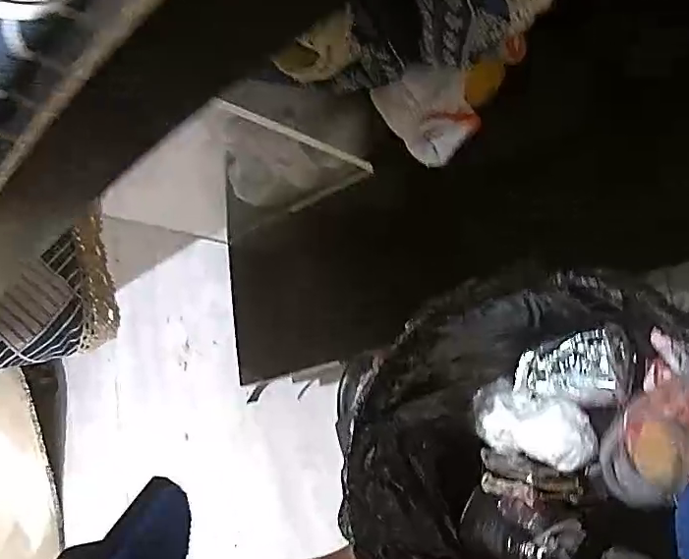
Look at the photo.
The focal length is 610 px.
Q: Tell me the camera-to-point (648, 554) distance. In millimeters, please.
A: Close to 316 mm.
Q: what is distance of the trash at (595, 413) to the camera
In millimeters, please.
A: It's about 374 mm away.
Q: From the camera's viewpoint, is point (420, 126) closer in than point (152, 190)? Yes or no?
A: Yes
